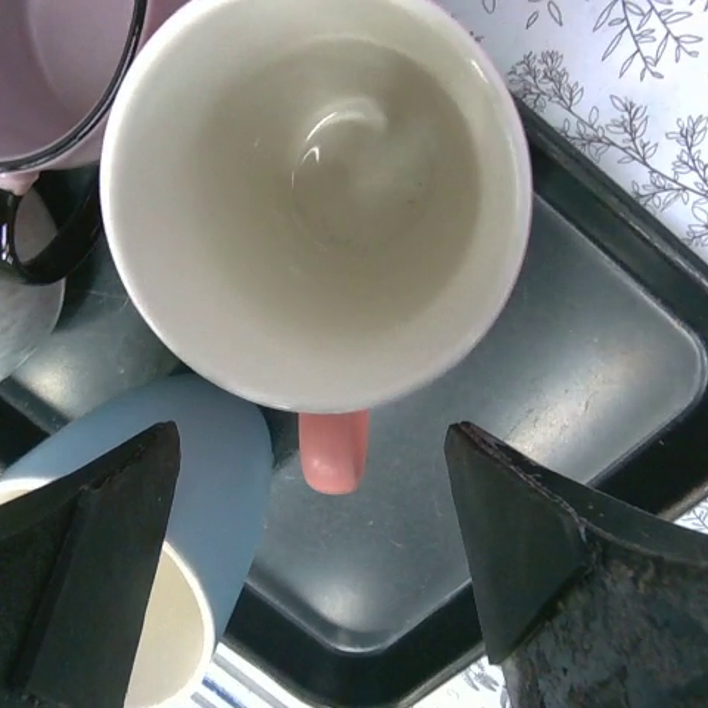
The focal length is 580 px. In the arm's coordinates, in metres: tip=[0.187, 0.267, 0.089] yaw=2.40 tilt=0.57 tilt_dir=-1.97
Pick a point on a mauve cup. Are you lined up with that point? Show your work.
Mauve cup: at (0, 89)
Spot straight below the gripper: (312, 432)
Offset right in the image ~ -0.103 m
Offset up in the image ~ 0.087 m
Image right, in the arm's axes = (cos(yaw), sin(yaw)) = (cos(2.40), sin(2.40)) = (-0.737, 0.675)
Image up, in the arm's axes = (-sin(yaw), cos(yaw)) = (-0.675, -0.737)
Move = offset right * image right + offset up * image up = -0.103 * (-0.737, 0.675) + 0.087 * (-0.675, -0.737) = (0.017, -0.134) m
Target = tip + move = (0.187, 0.267) + (0.017, -0.134) = (0.204, 0.133) m
Length of the move = sqrt(0.017**2 + (-0.134)**2) = 0.135 m
Lined up (within 0.02 m)? 0.135 >= 0.02, so no
